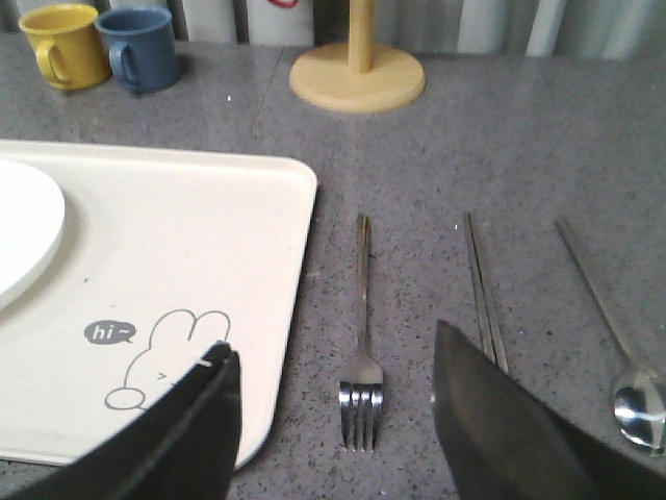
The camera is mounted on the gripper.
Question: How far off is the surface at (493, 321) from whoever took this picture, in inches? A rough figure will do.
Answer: About 13in

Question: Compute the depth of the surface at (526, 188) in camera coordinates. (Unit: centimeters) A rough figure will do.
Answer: About 43cm

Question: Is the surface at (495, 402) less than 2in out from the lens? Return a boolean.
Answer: False

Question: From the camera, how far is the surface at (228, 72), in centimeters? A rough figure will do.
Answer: About 57cm

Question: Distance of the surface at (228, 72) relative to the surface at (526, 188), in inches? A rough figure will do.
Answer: About 14in

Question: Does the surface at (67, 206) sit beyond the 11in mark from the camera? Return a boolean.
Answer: True

